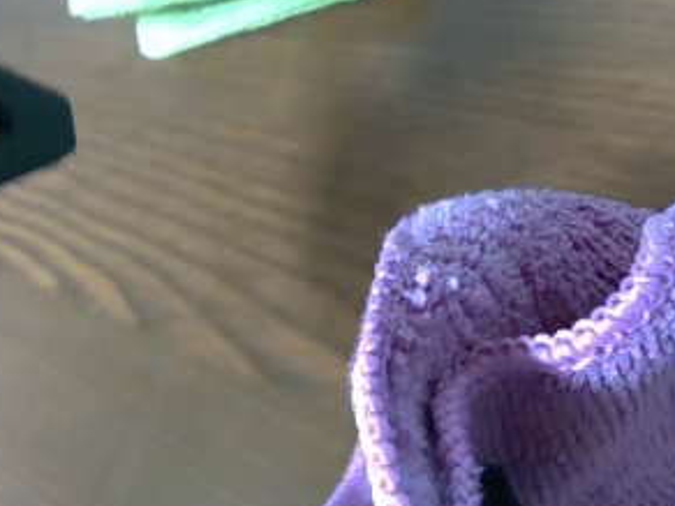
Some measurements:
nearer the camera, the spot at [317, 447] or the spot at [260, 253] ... spot at [317, 447]
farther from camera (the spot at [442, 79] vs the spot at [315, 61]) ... spot at [315, 61]
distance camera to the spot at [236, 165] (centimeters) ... 32.6
